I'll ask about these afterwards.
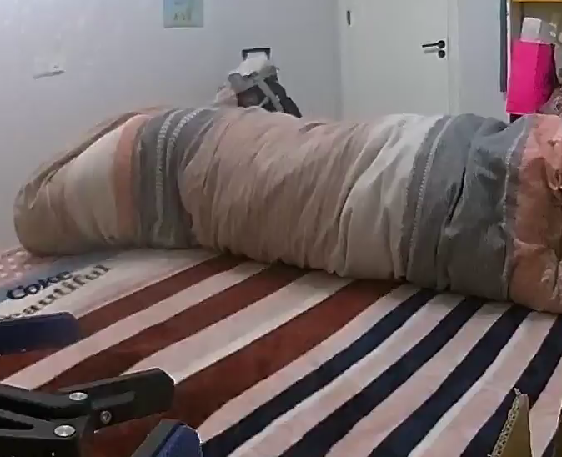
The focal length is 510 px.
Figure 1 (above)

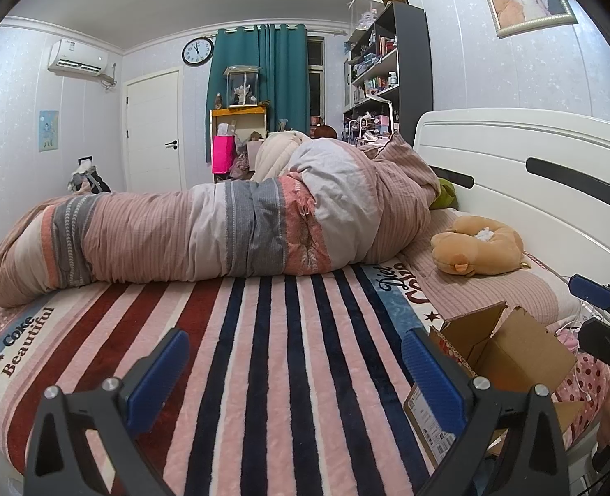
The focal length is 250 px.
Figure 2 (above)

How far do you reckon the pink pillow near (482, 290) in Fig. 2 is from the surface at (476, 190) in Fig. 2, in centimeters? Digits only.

63.4

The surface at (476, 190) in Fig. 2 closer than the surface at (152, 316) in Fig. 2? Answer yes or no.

No.

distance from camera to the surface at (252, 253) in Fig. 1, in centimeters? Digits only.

88.1

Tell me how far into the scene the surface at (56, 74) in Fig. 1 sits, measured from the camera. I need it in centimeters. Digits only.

228.8

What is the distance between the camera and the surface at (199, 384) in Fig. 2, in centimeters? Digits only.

34.5

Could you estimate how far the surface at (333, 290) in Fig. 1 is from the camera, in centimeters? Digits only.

77.0

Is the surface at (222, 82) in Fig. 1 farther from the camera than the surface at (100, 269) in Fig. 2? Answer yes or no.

Yes.

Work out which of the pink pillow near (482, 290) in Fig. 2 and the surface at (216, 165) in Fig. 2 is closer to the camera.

pink pillow near (482, 290) in Fig. 2

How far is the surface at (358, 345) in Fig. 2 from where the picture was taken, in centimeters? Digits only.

45.4

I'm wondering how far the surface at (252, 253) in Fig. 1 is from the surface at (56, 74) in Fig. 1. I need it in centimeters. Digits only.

194.9

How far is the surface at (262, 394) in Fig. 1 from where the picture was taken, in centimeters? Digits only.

53.4

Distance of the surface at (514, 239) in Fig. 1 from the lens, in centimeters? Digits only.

60.7

